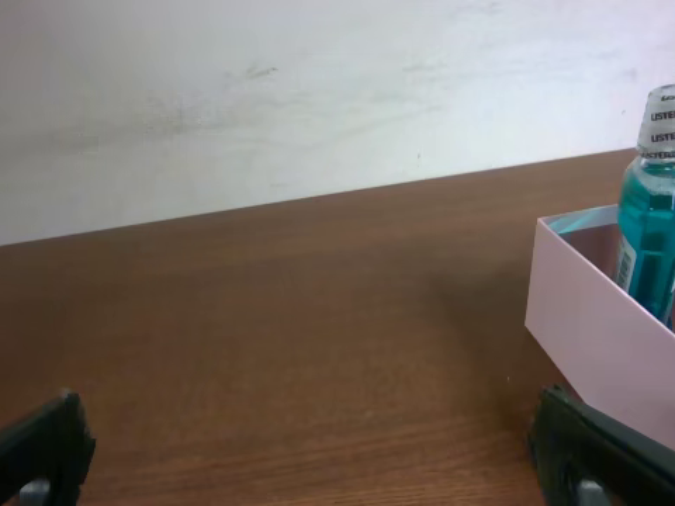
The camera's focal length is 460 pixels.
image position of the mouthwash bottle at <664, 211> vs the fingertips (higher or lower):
higher
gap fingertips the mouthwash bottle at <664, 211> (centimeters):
23.7
